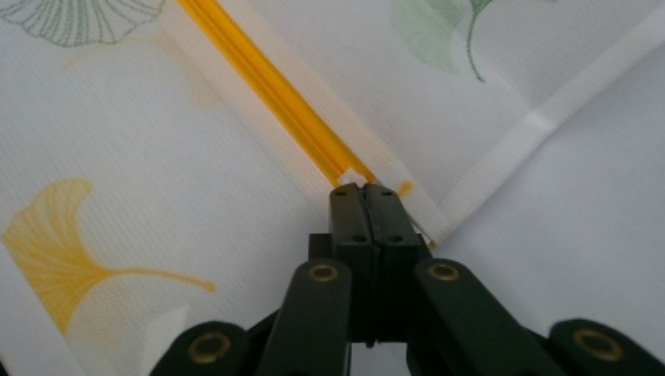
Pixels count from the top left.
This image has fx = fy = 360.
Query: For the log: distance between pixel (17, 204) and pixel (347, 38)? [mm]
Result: The straight-line distance between pixel (17, 204) and pixel (347, 38) is 135 mm.
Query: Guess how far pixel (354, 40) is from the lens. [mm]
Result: Seen from the camera, pixel (354, 40) lies at a depth of 147 mm.
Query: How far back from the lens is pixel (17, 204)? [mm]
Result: Looking through the camera, pixel (17, 204) is about 123 mm away.
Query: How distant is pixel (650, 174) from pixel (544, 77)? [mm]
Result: The direct distance between pixel (544, 77) and pixel (650, 174) works out to 59 mm.
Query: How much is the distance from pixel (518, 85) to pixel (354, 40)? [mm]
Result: distance from pixel (518, 85) to pixel (354, 40) is roughly 72 mm
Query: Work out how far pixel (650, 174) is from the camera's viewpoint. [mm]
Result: Pixel (650, 174) appears at a camera distance of 150 mm.
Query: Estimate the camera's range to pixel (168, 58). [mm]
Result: The camera sees pixel (168, 58) at a depth of 140 mm.
